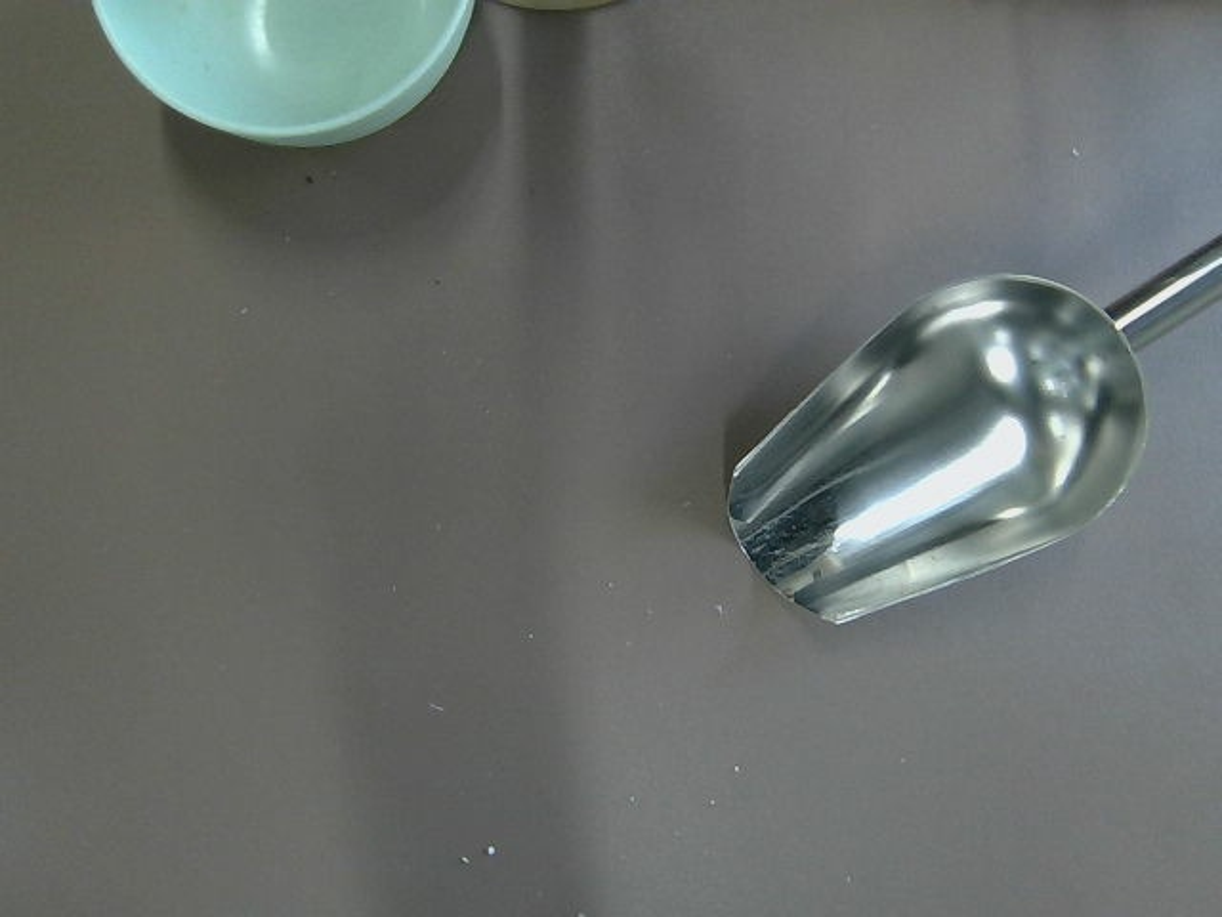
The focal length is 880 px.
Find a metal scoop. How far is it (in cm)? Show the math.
Location: (936, 470)
Edge pixels: (936, 291), (1046, 545)
Size in the image = √((1046 - 936)² + (545 - 291)²) = 277 px
Actual size ≈ 10.0 cm
Distance = focal length · actual size / size in the image = 880 · 10.0 / 277 = 31.8 cm
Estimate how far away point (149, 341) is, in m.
0.353
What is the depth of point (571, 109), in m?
0.349
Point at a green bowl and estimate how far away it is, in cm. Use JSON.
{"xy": [289, 69], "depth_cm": 34.5}
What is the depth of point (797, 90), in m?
0.347
